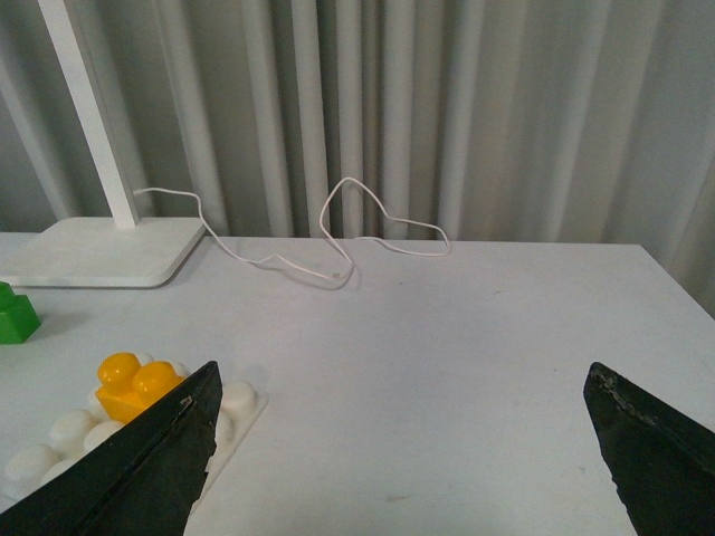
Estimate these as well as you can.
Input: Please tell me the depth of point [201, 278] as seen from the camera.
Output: About 20.3 inches from the camera.
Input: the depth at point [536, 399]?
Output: That's 13.8 inches.
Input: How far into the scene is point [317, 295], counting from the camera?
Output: Around 19.0 inches.
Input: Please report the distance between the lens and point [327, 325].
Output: 17.3 inches or so.
